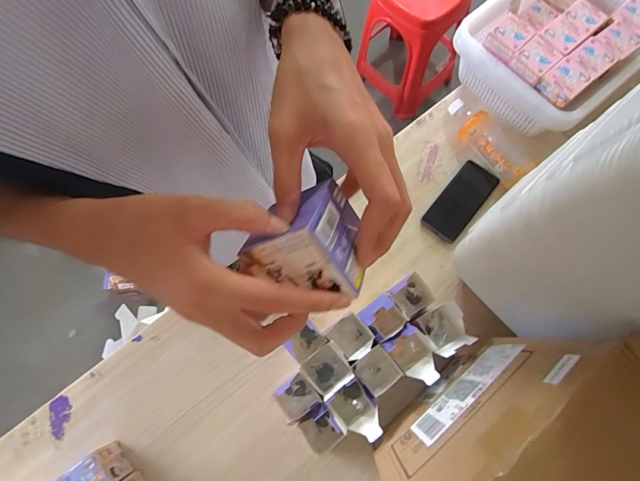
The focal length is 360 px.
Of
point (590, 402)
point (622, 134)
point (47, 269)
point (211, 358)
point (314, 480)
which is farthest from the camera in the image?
point (47, 269)

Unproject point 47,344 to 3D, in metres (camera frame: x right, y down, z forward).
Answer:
(-1.195, 0.458, 1.587)

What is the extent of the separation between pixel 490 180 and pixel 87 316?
1.81 metres

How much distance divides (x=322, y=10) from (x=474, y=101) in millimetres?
613

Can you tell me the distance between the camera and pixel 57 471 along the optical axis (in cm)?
60.6

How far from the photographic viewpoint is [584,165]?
29.3 cm

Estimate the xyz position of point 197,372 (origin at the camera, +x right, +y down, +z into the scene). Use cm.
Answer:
(-22.3, 23.9, 65.6)

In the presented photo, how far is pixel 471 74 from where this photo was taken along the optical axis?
69.6 centimetres

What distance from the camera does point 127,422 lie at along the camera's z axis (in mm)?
625

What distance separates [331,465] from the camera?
603 millimetres

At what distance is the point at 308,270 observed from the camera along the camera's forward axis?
21.8cm

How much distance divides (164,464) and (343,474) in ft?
0.99

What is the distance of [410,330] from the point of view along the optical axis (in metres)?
0.57

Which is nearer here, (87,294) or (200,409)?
(200,409)

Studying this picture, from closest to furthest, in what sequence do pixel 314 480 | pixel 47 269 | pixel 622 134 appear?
pixel 622 134, pixel 314 480, pixel 47 269

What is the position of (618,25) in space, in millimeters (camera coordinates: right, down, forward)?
(509, -366, 617)

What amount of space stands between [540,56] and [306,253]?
63.2 centimetres

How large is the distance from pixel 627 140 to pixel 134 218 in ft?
1.08

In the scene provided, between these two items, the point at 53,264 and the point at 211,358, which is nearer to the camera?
the point at 211,358

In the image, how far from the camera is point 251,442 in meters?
0.62

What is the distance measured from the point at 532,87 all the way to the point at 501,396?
20.03 inches

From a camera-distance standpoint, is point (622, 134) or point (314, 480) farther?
point (314, 480)

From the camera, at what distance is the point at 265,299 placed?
0.21 metres
